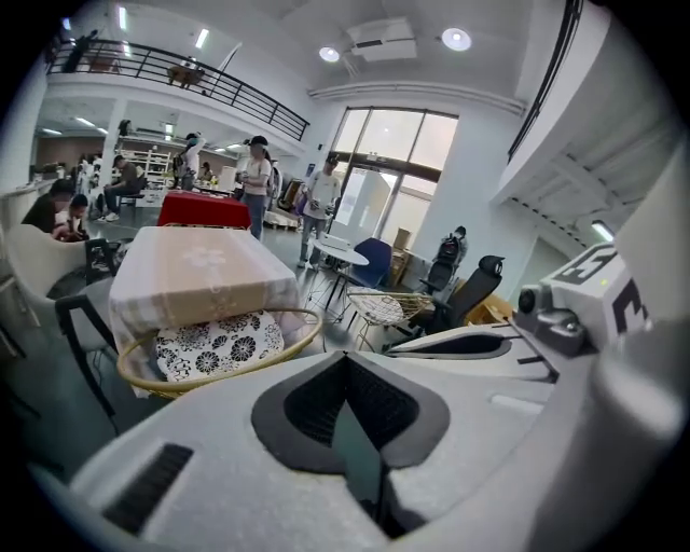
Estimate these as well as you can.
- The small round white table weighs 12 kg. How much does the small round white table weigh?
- 12 kg
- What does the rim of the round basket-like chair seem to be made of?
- It seems to be made of rattan or a similar cane material.
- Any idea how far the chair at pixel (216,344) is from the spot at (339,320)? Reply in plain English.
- Around 4.2 feet, point to point.
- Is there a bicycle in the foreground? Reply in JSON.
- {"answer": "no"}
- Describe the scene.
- A wide fisheye view shows a bright, high-ceilinged indoor space with a railed upper level and several people standing or sitting around. Cloth-covered tables, assorted chairs and a small round white table fill the floor. Pale gripper parts with dark pads take up the foreground.
